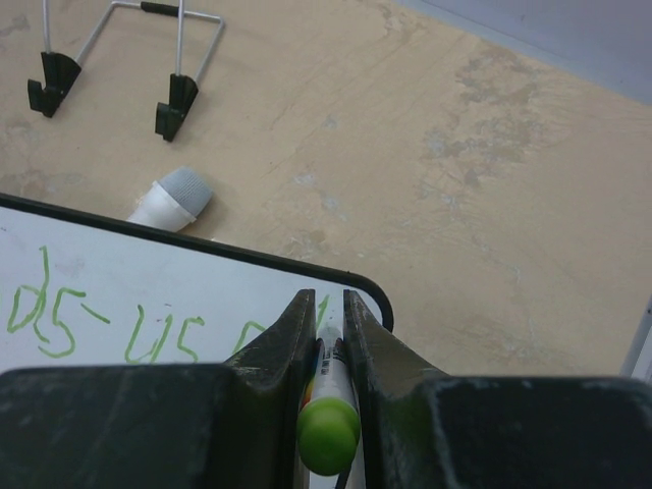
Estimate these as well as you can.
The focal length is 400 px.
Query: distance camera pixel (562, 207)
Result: 37.5 centimeters.
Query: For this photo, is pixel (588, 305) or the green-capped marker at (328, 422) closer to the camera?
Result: The green-capped marker at (328, 422).
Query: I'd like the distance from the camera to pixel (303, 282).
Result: 21.0 centimeters.
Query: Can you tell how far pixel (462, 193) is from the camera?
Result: 38.5 centimeters.
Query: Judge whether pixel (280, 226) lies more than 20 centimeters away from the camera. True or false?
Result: True.
